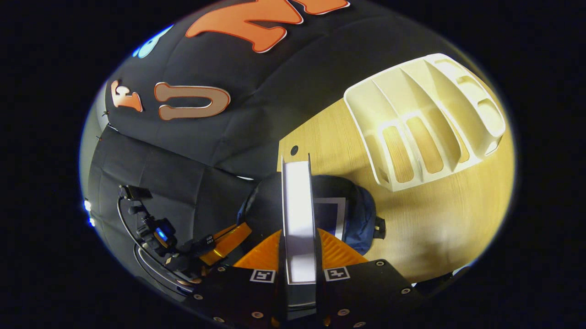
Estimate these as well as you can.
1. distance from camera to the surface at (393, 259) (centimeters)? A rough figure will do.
The depth is 23 centimeters.
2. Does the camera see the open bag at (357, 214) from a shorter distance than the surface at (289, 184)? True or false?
false
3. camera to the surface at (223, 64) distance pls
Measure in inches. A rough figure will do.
Depth: 12 inches.
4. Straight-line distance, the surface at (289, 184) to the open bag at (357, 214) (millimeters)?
Close to 261 millimeters.
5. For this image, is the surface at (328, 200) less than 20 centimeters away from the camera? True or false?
false
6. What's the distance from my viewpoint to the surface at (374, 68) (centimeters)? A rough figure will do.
It's 35 centimeters away.
